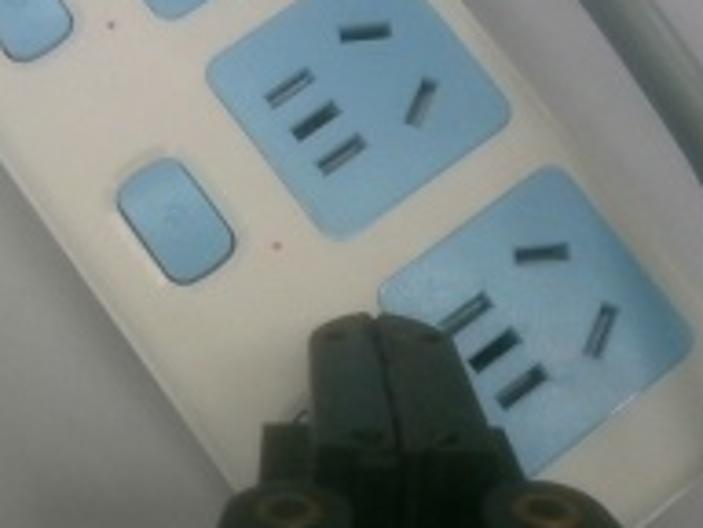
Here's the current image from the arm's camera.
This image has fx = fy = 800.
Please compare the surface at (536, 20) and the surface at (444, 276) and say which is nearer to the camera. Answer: the surface at (444, 276)
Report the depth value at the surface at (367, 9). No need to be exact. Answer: 5 inches
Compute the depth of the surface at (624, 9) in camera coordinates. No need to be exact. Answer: 6 inches
